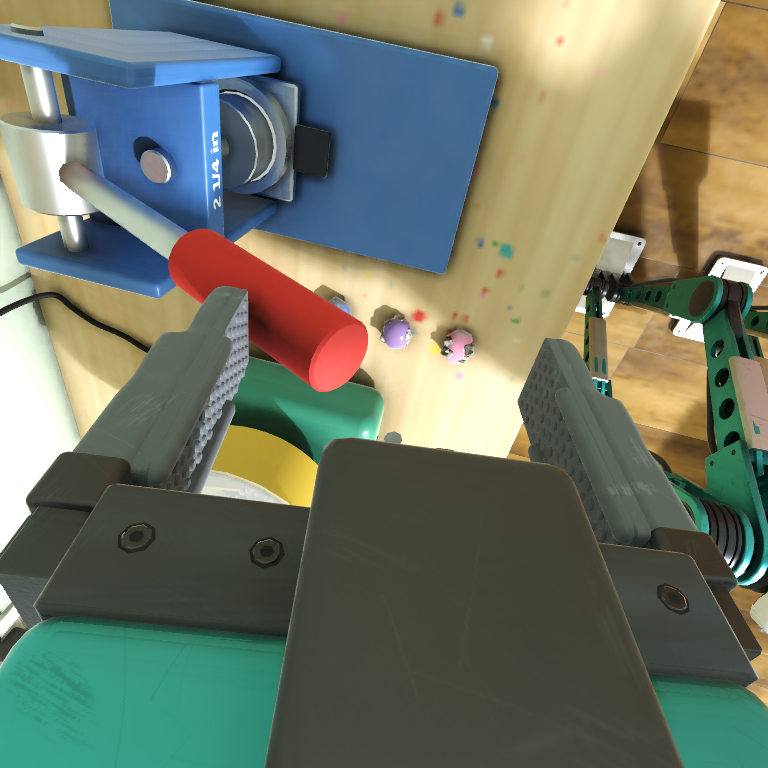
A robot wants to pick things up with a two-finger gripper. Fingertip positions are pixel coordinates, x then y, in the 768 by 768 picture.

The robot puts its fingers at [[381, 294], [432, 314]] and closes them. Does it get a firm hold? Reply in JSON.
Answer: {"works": false, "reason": "misses"}

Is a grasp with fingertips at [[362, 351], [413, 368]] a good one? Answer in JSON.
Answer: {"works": false, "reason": "misses"}

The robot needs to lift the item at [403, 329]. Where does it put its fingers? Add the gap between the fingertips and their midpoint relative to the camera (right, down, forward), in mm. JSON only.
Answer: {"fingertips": [[373, 321], [423, 338]], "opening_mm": 51, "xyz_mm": [14, -52, 454]}

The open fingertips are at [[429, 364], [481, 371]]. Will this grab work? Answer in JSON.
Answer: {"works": false, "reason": "misses"}

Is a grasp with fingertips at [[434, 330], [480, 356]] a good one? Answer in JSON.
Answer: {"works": true}

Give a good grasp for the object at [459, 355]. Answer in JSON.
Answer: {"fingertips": [[431, 341], [485, 347]]}

